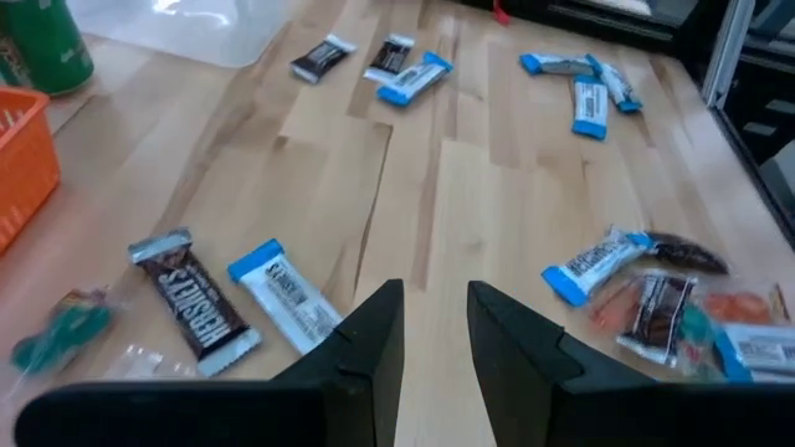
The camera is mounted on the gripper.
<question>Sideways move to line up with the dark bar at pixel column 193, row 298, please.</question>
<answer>12.4 centimetres to the left</answer>
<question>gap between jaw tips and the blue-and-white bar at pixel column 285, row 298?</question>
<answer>13.8 centimetres</answer>
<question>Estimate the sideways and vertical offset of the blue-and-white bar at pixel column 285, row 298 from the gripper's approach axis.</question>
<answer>7.5 centimetres to the left, 5.8 centimetres down</answer>
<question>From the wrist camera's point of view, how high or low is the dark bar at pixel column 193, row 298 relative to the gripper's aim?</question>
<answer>5.6 centimetres down</answer>
